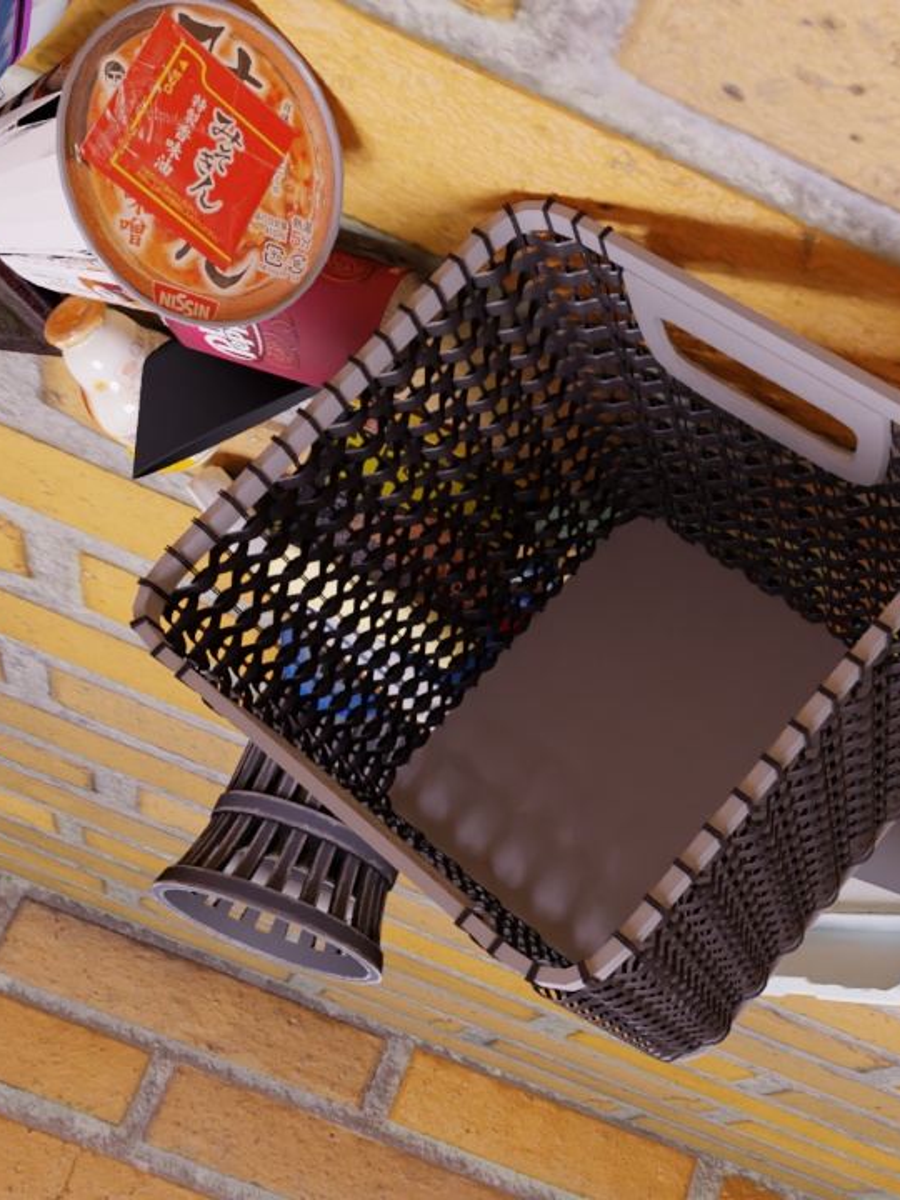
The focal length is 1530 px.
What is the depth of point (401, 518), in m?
0.79
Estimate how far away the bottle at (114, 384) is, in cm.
82.3
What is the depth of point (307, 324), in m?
0.68
